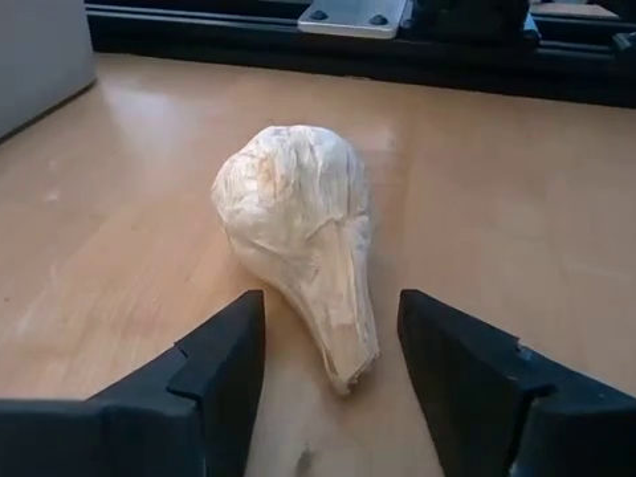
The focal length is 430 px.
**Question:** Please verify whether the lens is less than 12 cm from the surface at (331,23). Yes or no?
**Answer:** no

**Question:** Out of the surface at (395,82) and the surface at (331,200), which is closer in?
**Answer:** surface at (331,200)

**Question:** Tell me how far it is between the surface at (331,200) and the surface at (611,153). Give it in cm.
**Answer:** 15.5

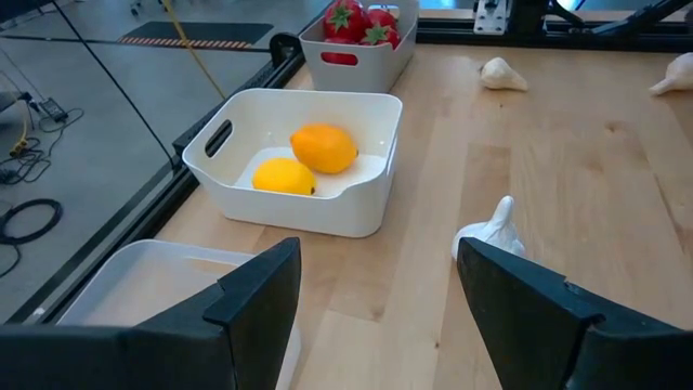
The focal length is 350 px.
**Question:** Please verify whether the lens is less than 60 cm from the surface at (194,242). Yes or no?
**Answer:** yes

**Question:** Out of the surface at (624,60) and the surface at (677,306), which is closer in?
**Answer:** surface at (677,306)

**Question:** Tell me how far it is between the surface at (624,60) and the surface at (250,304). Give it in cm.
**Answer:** 67.8

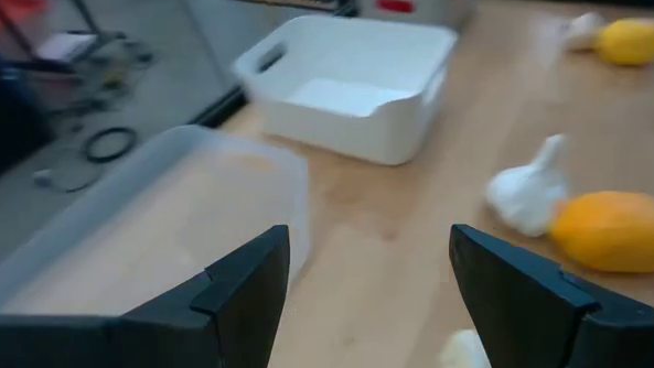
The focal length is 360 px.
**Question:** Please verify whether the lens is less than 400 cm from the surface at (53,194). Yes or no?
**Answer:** yes

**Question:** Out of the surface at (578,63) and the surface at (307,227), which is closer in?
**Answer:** surface at (307,227)

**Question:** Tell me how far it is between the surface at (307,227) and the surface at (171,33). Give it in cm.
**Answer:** 317.1

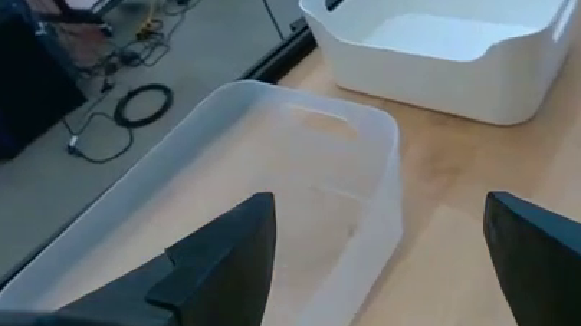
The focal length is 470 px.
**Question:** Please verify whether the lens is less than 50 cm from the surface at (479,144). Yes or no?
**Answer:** yes

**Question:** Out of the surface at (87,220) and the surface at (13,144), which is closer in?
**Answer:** surface at (87,220)

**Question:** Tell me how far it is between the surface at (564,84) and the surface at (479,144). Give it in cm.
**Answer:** 8.8

